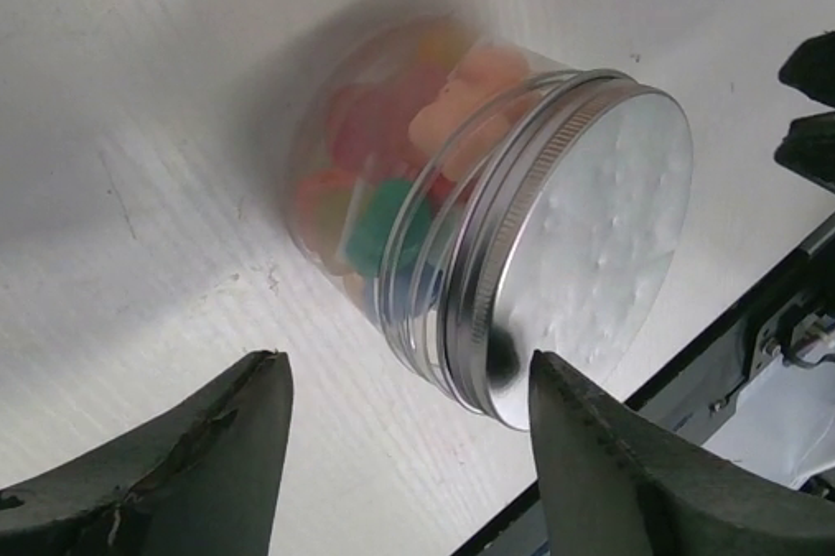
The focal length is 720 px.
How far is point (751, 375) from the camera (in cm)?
50.6
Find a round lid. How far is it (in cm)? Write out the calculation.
Position in the image: (587, 186)
Edges: (493, 415), (636, 82)
Size in the image = sqrt((636 - 493)**2 + (415 - 82)**2) = 362 px
Real size ~ 7.2 cm
Depth = focal length * real size / size in the image = 720 * 7.2 / 362 = 14.3 cm
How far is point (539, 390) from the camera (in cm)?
13.2
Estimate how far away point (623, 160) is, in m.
0.15
